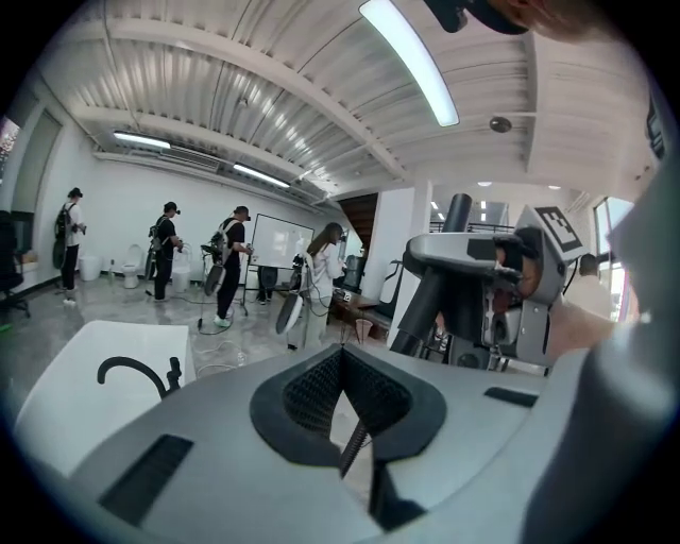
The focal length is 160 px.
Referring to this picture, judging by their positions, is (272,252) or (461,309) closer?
(461,309)

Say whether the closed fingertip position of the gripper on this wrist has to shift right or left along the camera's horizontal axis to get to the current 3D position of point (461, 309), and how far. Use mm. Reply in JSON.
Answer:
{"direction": "right", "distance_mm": 119}

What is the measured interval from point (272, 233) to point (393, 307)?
97.91 inches

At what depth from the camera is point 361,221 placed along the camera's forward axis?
4.031 metres

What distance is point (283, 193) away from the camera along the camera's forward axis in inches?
152.91

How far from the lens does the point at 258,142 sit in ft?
6.772

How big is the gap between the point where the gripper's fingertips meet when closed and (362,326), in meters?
2.447

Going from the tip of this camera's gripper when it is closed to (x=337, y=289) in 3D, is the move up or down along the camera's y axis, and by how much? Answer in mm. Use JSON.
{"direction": "down", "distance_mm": 196}

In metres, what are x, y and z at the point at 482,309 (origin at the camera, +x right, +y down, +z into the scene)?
(0.140, 0.041, 0.125)

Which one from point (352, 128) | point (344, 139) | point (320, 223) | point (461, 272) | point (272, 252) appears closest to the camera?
point (461, 272)

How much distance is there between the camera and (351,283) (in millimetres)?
4155

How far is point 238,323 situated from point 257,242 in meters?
1.324

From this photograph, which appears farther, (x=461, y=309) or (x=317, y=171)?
(x=317, y=171)

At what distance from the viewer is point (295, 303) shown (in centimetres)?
142.7

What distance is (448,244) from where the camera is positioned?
0.418 ft

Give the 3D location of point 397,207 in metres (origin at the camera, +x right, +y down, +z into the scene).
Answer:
(1.085, -1.158, 2.862)

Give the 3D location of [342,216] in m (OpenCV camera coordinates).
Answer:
(0.053, -1.676, 5.011)

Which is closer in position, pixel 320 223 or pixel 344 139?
pixel 344 139

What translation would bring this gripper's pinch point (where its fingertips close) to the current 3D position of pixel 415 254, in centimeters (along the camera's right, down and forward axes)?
(6.4, -6.7, 3.5)

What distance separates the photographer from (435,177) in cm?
193.7

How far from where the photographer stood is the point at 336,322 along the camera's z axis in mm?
2875

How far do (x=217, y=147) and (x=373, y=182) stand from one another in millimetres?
2959

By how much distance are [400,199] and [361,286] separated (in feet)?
7.031

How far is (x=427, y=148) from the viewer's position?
1.663 m

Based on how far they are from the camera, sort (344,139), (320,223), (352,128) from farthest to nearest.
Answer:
(320,223) → (344,139) → (352,128)

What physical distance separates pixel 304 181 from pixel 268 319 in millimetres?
2753

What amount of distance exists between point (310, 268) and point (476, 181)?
2363mm
